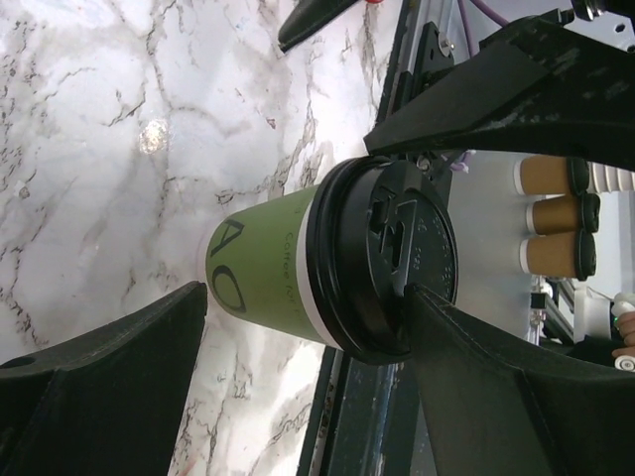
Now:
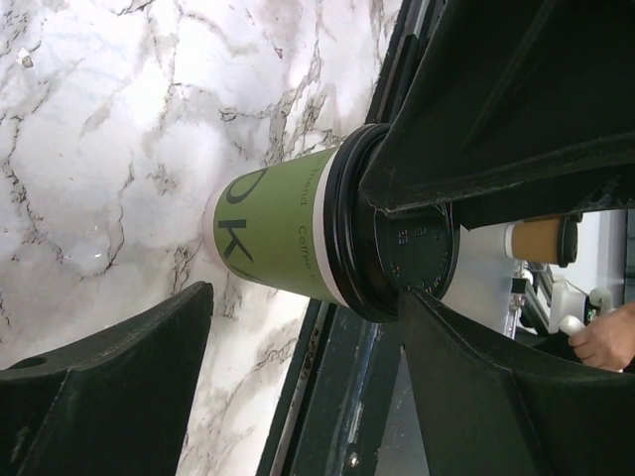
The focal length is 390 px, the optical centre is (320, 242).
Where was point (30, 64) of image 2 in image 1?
[27, 195]
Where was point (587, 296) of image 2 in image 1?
[612, 301]
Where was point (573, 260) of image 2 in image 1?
[593, 273]
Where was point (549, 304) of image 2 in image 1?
[572, 311]
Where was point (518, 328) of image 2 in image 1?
[541, 339]
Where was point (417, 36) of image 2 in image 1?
[411, 72]
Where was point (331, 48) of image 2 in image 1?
[324, 105]
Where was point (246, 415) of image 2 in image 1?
out of view
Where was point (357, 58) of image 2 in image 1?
[352, 109]
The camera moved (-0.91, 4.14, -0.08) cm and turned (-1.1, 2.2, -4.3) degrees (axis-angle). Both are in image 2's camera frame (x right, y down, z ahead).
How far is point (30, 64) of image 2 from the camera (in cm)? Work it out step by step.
In image 1: (27, 195)
Lens distortion: small
With the camera's turn undone = (27, 195) rotated by (1.1, -2.2, 4.3) degrees = (7, 163)
Parallax in y = 163 − 64 = 99 px
Pixels from centre = 163 − 242 = -79 px
Depth = (focal length × move down − pixels from centre × move ahead) / parallax = (390 × 4.14 − (-79) × (-0.08)) / 99 = (1614.6 − 6.32) / 99 = 1608.28 / 99 = 16.2 cm
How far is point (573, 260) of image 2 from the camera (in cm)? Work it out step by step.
In image 1: (593, 273)
Lens distortion: small
With the camera's turn undone = (593, 273) rotated by (1.1, -2.2, 4.3) degrees = (568, 284)
Parallax in y = 284 − 260 = 24 px
Pixels from centre = 284 − 242 = 42 px
Depth = (focal length × move down − pixels from centre × move ahead) / parallax = (390 × 4.14 − 42 × (-0.08)) / 24 = (1614.6 − (-3.36)) / 24 = 1617.96 / 24 = 67.4 cm
